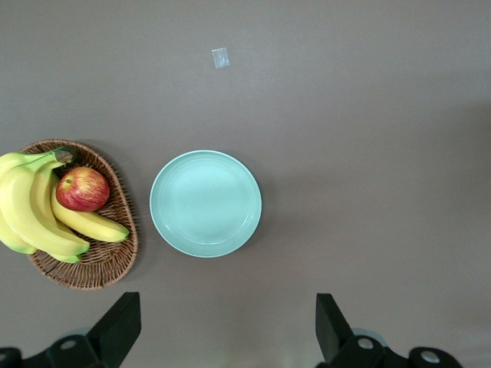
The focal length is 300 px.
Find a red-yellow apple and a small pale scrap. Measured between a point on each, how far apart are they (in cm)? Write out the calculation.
Red-yellow apple: pixel (82, 191), depth ≈ 46.5 cm
Small pale scrap: pixel (220, 57), depth ≈ 49.9 cm
Gap in the image plane ≈ 31.1 cm
Depth gap = 49.9 - 46.5 = 3.4 cm
Total distance = √(gap in the image plane² + depth gap²) = √(31.1² + 3.4²) = 31.3 cm
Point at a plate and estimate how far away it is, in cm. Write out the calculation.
Pixel: (205, 195)
Edges: (149, 203), (261, 203)
Size in the image = 261 - 149 = 112 px
Actual size ≈ 19.8 cm
Distance = focal length · actual size / size in the image = 300 · 19.8 / 112 = 53.0 cm
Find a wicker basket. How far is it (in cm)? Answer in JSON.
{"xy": [104, 264], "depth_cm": 56.6}
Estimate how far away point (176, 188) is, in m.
0.541
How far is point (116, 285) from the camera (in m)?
0.587
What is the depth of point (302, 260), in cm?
58.1
